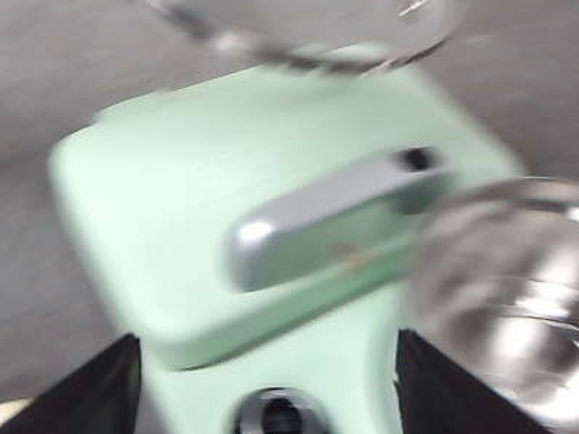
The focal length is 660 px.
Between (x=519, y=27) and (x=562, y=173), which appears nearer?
(x=562, y=173)

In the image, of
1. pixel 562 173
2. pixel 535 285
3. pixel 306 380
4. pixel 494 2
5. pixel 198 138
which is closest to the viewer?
pixel 535 285

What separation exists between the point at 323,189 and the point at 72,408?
0.831ft

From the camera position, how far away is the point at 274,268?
1.104 ft

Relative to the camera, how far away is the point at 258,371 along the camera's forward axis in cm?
34.5

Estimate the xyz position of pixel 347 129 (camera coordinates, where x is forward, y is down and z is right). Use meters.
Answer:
(0.421, -0.056, 0.037)

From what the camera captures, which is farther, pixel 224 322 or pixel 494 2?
pixel 494 2

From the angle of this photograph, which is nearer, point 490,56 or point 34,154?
point 34,154

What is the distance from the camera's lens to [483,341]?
329 mm

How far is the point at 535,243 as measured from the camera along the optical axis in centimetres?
32.9

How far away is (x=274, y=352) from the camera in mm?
353

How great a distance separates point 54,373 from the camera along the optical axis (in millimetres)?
391

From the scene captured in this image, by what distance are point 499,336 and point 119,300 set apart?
7.49 inches

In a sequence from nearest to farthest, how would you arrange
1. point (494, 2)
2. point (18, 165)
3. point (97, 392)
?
point (97, 392) < point (18, 165) < point (494, 2)

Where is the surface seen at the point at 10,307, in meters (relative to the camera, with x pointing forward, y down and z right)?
(0.415, 0.057, -0.176)

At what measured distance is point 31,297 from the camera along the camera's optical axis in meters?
0.421

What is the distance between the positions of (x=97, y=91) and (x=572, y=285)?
39.6 cm

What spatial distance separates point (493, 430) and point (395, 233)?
29.0cm

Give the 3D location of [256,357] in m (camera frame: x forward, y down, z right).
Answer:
(0.351, 0.074, -0.017)

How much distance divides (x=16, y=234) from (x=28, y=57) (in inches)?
7.67

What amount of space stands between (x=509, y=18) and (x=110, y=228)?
495 millimetres

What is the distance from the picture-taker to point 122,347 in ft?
0.372

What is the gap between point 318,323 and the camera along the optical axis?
14.46 inches
